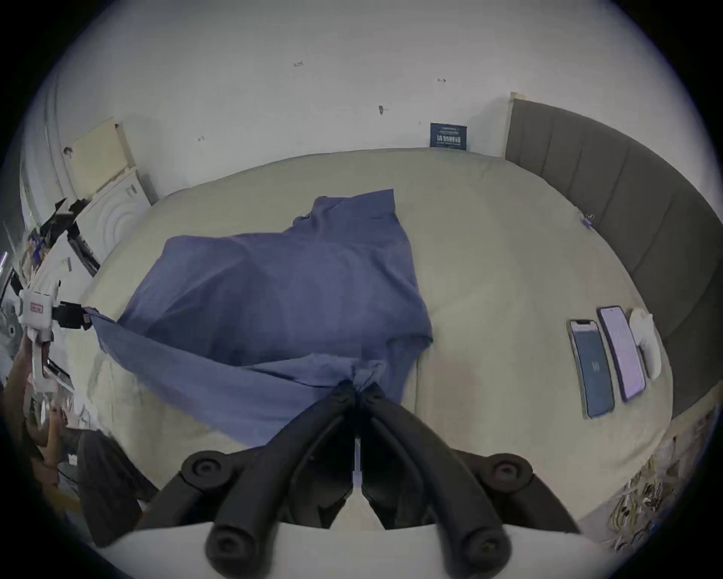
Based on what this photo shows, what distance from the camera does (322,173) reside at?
0.63 metres

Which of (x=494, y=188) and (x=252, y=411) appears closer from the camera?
(x=252, y=411)

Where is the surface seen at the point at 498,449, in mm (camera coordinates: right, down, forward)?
(135, 156, 142)

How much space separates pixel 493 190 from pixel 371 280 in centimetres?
45.1

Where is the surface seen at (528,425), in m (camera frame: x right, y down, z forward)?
(0.175, 0.141, 0.149)

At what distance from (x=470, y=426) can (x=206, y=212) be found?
0.84 meters

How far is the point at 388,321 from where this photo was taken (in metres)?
0.23

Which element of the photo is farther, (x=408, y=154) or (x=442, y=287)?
(x=408, y=154)

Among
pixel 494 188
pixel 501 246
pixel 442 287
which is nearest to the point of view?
pixel 442 287

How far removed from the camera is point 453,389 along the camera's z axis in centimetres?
19.2

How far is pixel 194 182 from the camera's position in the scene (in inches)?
37.43

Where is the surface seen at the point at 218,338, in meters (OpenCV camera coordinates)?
(-0.176, 0.060, 0.221)

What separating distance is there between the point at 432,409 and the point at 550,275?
28.4 cm

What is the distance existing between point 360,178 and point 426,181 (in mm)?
187

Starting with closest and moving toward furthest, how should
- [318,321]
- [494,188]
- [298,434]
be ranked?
1. [298,434]
2. [318,321]
3. [494,188]

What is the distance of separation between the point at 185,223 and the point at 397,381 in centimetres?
79.4

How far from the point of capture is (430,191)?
0.46 meters

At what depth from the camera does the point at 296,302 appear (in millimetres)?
255

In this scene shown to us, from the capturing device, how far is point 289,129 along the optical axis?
30.83 inches

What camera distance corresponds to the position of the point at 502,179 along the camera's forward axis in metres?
0.50

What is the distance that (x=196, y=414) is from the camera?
161 mm

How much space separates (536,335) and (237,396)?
34.4 centimetres

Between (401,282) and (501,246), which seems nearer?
(401,282)
